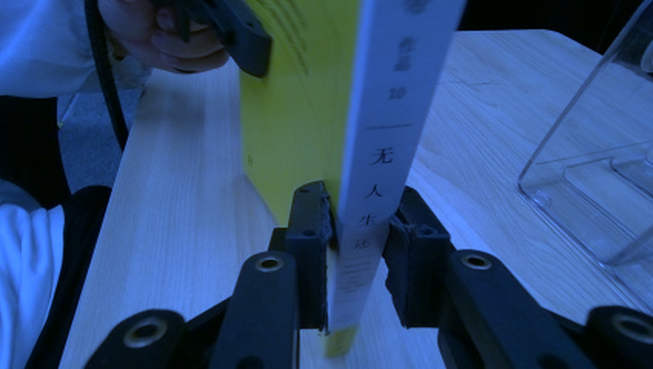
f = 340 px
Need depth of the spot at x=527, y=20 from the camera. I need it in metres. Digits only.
1.279
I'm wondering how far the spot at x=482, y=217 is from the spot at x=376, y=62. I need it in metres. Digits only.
0.212
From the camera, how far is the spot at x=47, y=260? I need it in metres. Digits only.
0.251
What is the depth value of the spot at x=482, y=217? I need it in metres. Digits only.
0.237
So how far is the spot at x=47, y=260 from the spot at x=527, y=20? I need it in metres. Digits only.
1.583
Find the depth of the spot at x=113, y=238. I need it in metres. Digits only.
0.205
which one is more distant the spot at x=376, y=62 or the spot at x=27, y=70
spot at x=27, y=70
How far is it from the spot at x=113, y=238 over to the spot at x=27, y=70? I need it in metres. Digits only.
0.148
